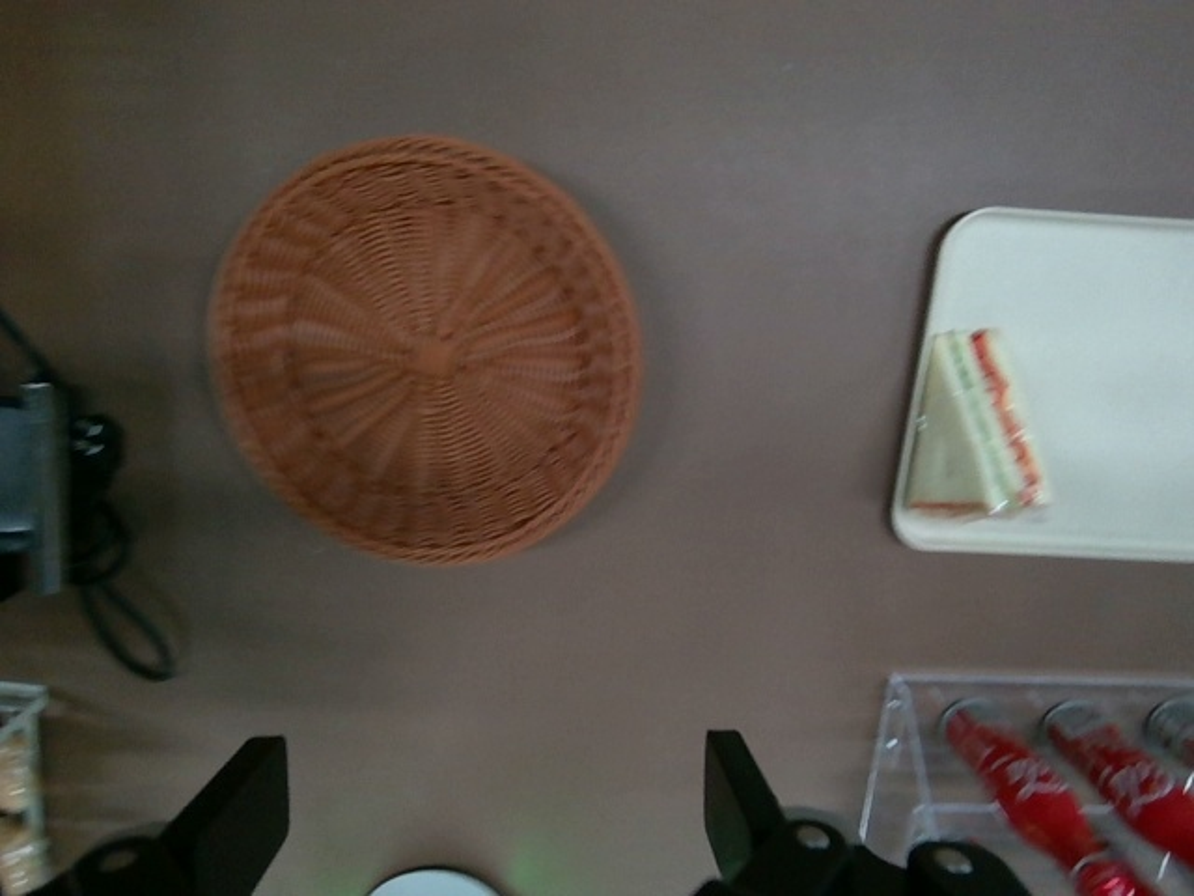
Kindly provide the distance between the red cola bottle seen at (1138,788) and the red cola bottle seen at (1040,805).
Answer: That's roughly 97 millimetres.
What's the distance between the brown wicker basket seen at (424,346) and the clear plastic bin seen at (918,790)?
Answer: Estimated: 589 millimetres.
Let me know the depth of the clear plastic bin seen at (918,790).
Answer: Somewhere near 663 millimetres.
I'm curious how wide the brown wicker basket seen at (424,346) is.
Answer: 291 millimetres wide.
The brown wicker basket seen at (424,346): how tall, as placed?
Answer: It stands 54 millimetres high.
